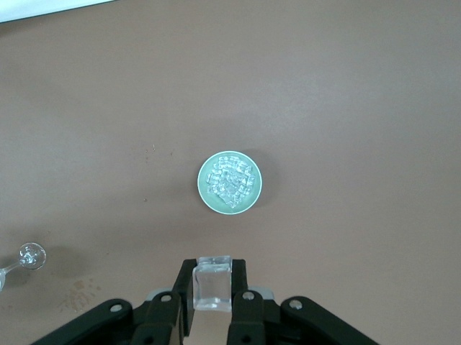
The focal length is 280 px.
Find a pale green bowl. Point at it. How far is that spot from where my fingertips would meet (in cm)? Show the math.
Where the fingertips would meet: pixel (213, 274), depth: about 16.4 cm
Pale green bowl: pixel (213, 201), depth: about 60.7 cm
Ahead = object depth - fingertip depth = 60.7 - 16.4 = 44.3 cm
Right of the fingertips: about -3.0 cm
Down from the fingertips: about 0.1 cm
Straight-line distance = sqrt(ahead^2 + right^2 + down^2) = sqrt(44.3^2 + (-3.0)^2 + 0.1^2) = 44.4 cm
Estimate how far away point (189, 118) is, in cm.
62.0
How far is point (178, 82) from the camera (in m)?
0.61
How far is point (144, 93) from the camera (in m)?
0.62
